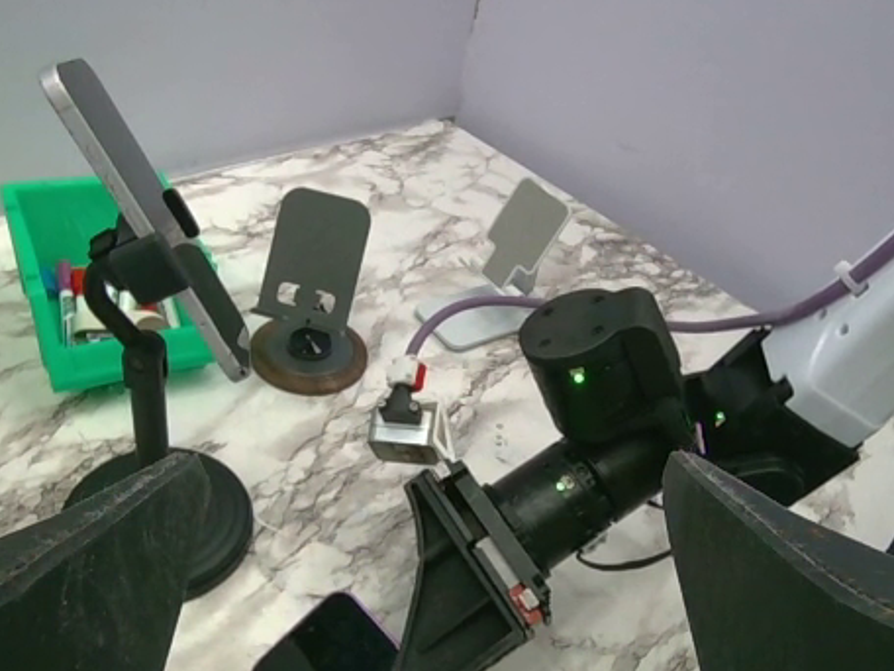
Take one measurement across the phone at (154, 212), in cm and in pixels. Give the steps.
Real size ≈ 14.3 cm
Endpoints: (58, 64), (248, 355)
Apparent size = sqrt((248 - 58)^2 + (355 - 64)^2) = 348 px
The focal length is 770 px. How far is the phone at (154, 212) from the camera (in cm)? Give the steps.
Distance from the camera = focal length * real size / apparent size = 770 * 14.3 / 348 = 31.6 cm
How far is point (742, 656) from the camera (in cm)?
10.9
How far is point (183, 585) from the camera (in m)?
0.138
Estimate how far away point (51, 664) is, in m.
0.093
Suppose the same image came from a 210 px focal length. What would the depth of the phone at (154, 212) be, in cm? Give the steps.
Distance from the camera = focal length * real size / apparent size = 210 * 14.3 / 348 = 8.6 cm
